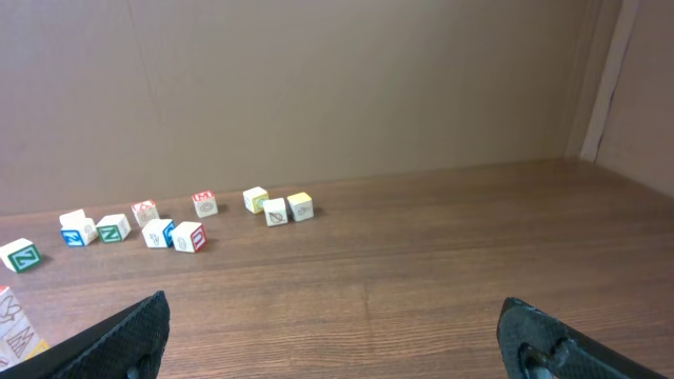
Input: Checking: how far is point column 108, row 148 from my camera right now? Tell me briefly.
Output: 58.4 cm, roughly.
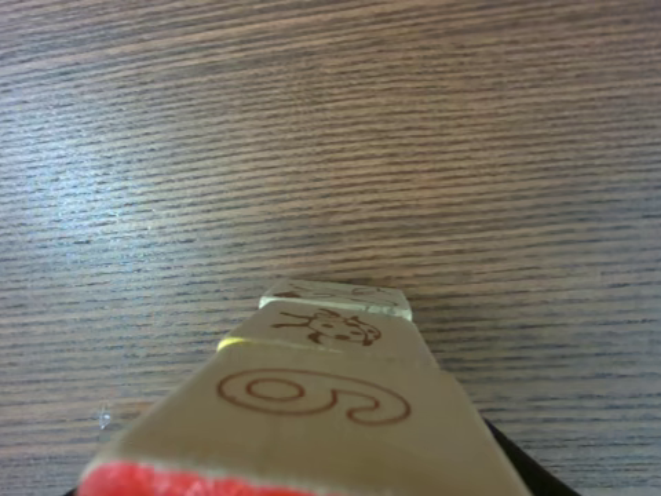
Input: Checking: how far is point column 634, row 361 from my camera right now? Tell me briefly.
Output: 11.4 cm, roughly.
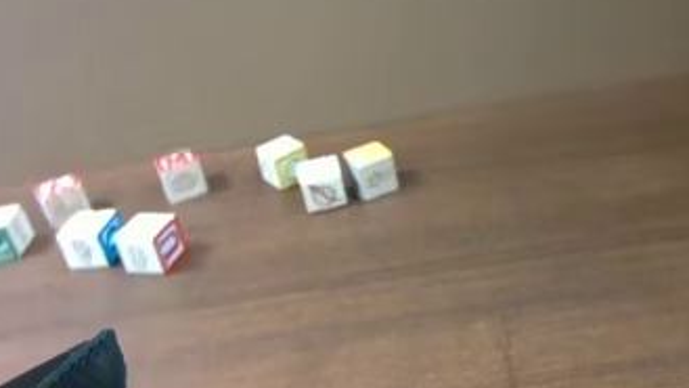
Input: Checking: how far is point column 233, row 305 from my camera right now? Tell me briefly.
Output: 44.6 cm, roughly.
